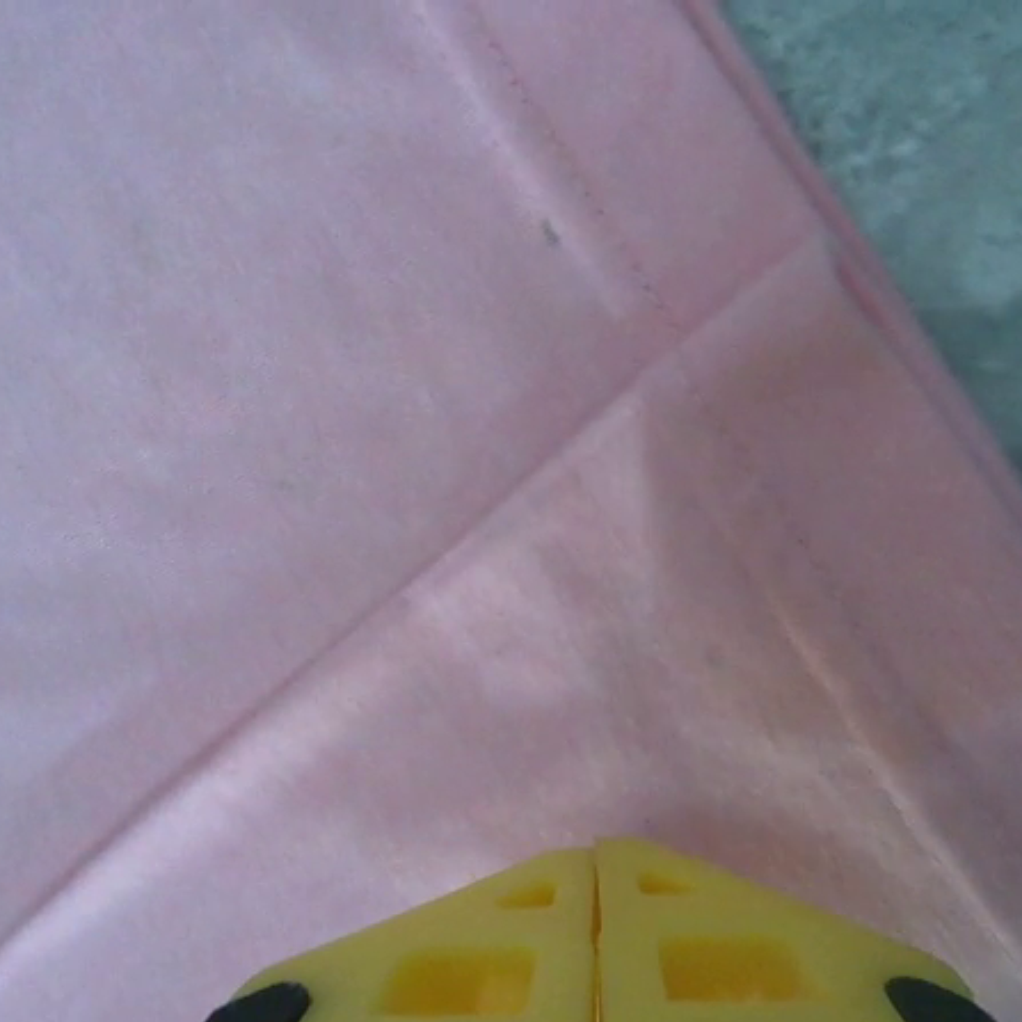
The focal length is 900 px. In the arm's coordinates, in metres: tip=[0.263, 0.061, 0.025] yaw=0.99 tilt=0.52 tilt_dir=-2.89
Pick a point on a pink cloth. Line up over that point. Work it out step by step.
Pink cloth: at (414, 458)
Spot straight below the gripper: (637, 842)
Offset right in the image ~ -0.027 m
Offset up in the image ~ 0.045 m
Image right, in the arm's axes = (cos(yaw), sin(yaw)) = (cos(0.99), sin(0.99)) = (0.549, 0.836)
Image up, in the arm's axes = (-sin(yaw), cos(yaw)) = (-0.836, 0.549)
Move = offset right * image right + offset up * image up = -0.027 * (0.549, 0.836) + 0.045 * (-0.836, 0.549) = (-0.052, 0.002) m
Target = tip + move = (0.263, 0.061) + (-0.052, 0.002) = (0.211, 0.063) m
Length of the move = sqrt((-0.052)**2 + 0.002**2) = 0.052 m
Lined up already (within 0.02 m)? 0.052 >= 0.02, so no
